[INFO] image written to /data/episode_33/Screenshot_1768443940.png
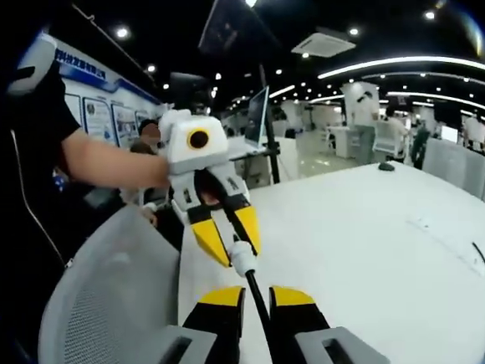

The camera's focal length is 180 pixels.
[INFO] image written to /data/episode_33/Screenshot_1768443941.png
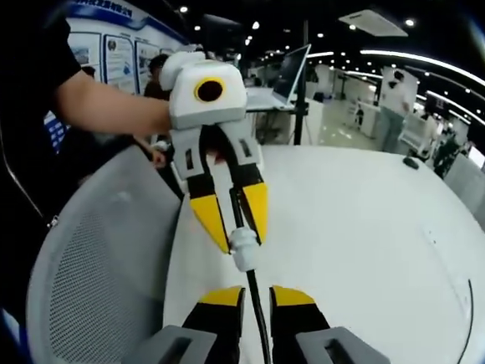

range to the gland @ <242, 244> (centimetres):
12.2
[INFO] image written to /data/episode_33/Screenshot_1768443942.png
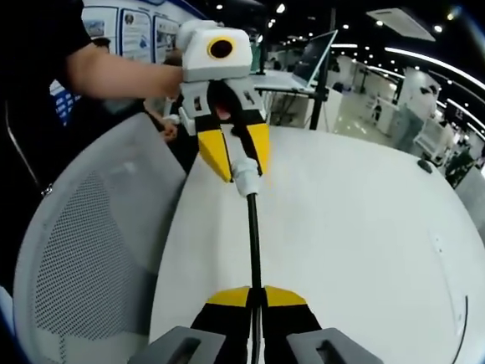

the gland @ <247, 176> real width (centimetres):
1.9
